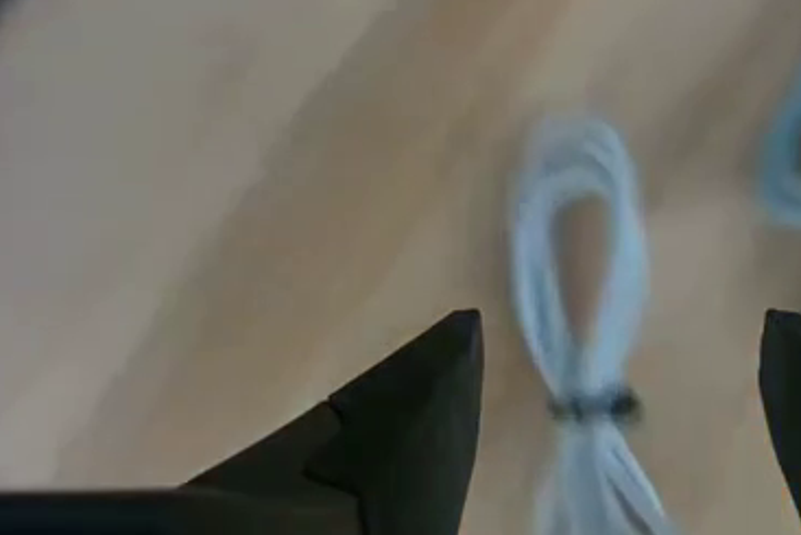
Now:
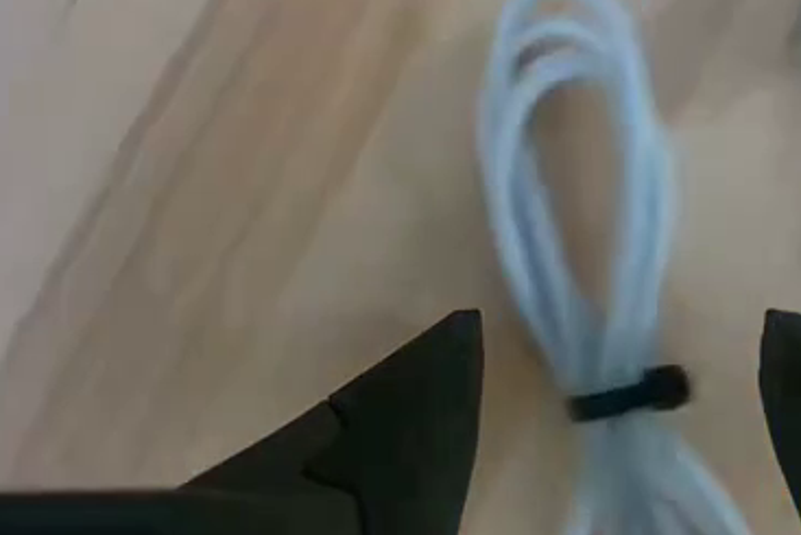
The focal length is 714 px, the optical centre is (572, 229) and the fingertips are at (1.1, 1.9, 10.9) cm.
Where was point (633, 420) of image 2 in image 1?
[597, 423]
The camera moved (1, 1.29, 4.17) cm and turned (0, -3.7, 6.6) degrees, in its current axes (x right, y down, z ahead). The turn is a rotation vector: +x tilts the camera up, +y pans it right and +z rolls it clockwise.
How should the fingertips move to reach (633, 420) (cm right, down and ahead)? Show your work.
Match in image 1: (597, 423)
Lens distortion: small
Corrected for the turn = (597, 423) rotated by (0, 3.7, -6.6) degrees = (666, 417)
Parallax in x = 666 - 633 = 33 px
Pixels from centre = 666 - 572 = 94 px
Depth = (focal length * move right - pixels from centre * move ahead) / parallax = (714 * 1 - 94 * 4.17) / 33 = (714 - 391.98) / 33 = 322.02 / 33 = 9.8 cm
Right of the camera = (x - centre x) * depth / focal length = (633 - 572) * 9.8 / 714 = 0.8 cm
Down from the camera = (y - centre y) * depth / focal length = (420 - 229) * 9.8 / 714 = 2.6 cm
From the fingertips = (right, down, depth) - fingertips = (0.8, 2.6, 9.8) - (1.1, 1.9, 10.9) = (-0.3, 0.7, -1.1) cm
Would the fingertips close on that exact spot? yes
